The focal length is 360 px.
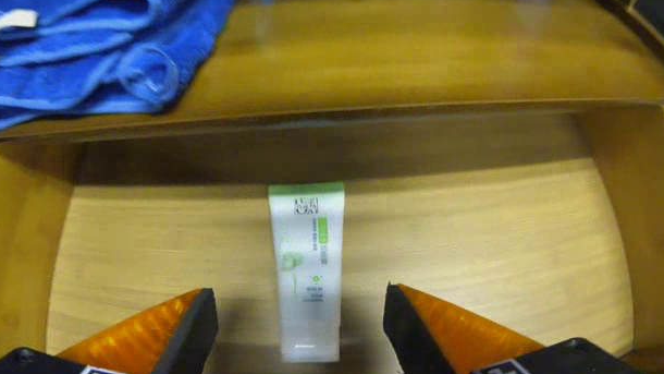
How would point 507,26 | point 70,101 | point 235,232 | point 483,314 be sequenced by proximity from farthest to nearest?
1. point 235,232
2. point 483,314
3. point 507,26
4. point 70,101

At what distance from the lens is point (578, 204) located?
24.7 cm

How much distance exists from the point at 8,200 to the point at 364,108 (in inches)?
10.26

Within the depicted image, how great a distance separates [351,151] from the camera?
0.913 ft

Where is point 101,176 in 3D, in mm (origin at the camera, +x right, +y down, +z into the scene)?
(-202, -6, 269)

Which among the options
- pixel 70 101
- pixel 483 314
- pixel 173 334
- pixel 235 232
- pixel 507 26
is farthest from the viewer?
pixel 235 232

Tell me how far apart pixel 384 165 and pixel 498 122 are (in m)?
0.118

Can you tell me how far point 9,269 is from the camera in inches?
6.88

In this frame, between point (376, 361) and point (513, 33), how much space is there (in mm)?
252

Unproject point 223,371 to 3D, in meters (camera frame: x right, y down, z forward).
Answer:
(-0.067, 0.143, 0.200)

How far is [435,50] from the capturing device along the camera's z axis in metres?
0.174

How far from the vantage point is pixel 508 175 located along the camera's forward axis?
0.264 m

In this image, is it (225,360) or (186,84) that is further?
(225,360)

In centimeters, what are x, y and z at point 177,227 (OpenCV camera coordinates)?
(-11.4, 3.7, 24.9)

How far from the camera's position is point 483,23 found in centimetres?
19.0

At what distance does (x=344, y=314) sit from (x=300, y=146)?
0.491ft

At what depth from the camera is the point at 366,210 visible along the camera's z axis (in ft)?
0.833

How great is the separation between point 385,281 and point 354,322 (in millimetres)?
37

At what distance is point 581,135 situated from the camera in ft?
0.909

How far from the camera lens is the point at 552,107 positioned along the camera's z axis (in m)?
0.154

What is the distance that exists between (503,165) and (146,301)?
0.981 ft

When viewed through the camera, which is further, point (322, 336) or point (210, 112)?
point (322, 336)
